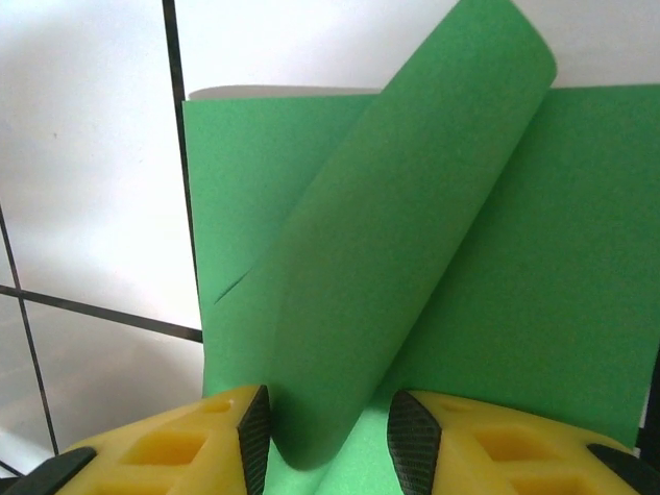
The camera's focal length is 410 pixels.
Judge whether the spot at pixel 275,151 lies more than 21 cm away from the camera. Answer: no
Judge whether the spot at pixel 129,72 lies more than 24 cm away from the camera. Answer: no
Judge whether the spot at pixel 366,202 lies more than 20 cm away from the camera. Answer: no
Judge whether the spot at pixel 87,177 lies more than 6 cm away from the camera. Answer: yes
